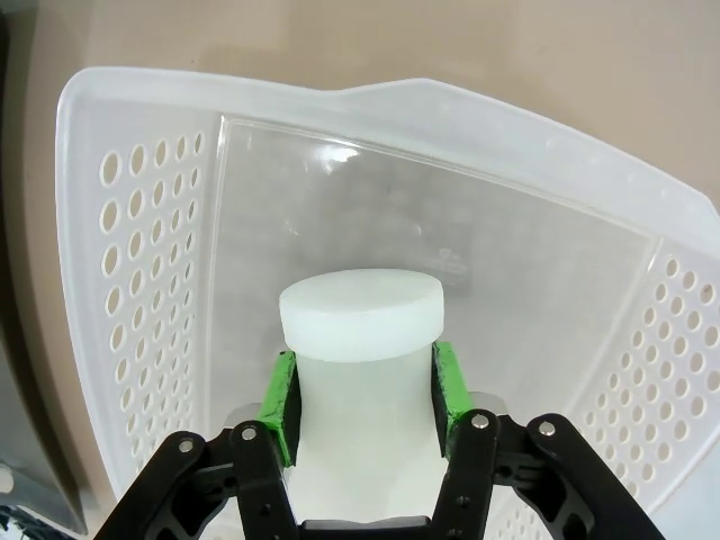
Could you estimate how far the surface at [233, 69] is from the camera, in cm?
About 13 cm.

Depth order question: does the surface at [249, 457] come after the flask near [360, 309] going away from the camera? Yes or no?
no

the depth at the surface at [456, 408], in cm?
Roughly 11 cm from the viewpoint.

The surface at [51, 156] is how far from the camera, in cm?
Close to 14 cm.

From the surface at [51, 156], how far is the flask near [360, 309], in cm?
Straight line: 15 cm.

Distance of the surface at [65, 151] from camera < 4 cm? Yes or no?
no

